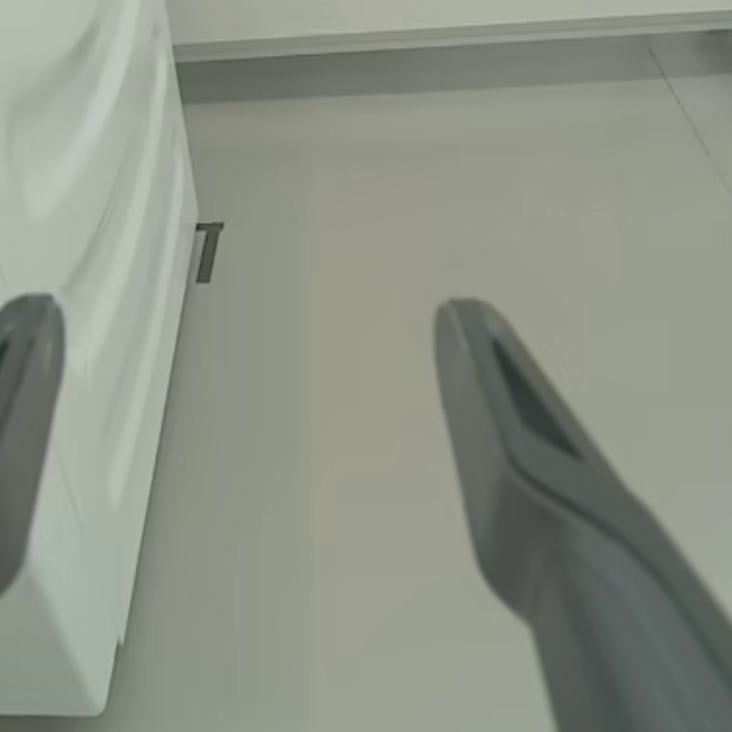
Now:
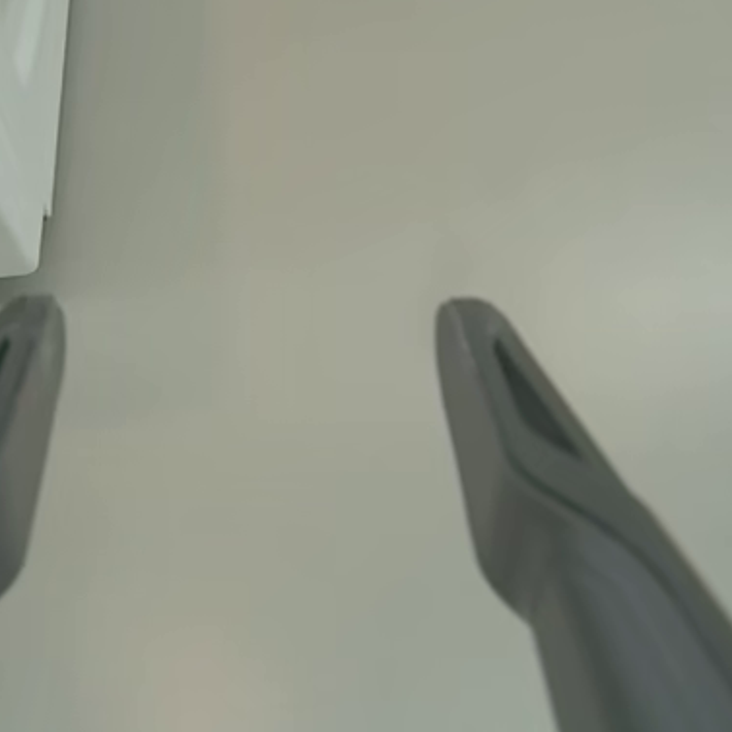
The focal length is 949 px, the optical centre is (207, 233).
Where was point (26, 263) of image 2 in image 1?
[91, 700]
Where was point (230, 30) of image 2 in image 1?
[324, 439]
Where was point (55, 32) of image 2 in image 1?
[150, 432]
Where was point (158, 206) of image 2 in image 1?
[237, 640]
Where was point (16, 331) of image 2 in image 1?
on the gripper
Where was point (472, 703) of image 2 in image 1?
out of view
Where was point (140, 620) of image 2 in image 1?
out of view
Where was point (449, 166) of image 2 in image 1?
hidden
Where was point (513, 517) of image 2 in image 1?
on the gripper
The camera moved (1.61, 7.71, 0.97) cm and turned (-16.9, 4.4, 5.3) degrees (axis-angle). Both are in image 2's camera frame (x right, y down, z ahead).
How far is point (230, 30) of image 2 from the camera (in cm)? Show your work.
Same point in image 1: (324, 439)
Lens distortion: small
Corrected for the turn = (324, 439) rotated by (16.9, -4.4, -5.3) degrees = (254, 148)
Disparity in y = 148 - 30 = 118 px
Pixels from centre = 148 - 233 = -85 px
Depth = (focal length * move down - pixels from centre * move ahead) / disparity = (949 * 7.71 - (-85) * 0.97) / 118 = (7316.79 - (-82.45)) / 118 = 7399.24 / 118 = 62.7 cm
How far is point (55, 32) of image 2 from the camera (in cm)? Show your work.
Same point in image 1: (150, 432)
Lens distortion: small
Corrected for the turn = (150, 432) rotated by (16.9, -4.4, -5.3) degrees = (83, 157)
Disparity in y = 157 - 32 = 125 px
Pixels from centre = 157 - 233 = -76 px
Depth = (focal length * move down - pixels from centre * move ahead) / disparity = (949 * 7.71 - (-76) * 0.97) / 125 = (7316.79 - (-73.72)) / 125 = 7390.51 / 125 = 59.1 cm
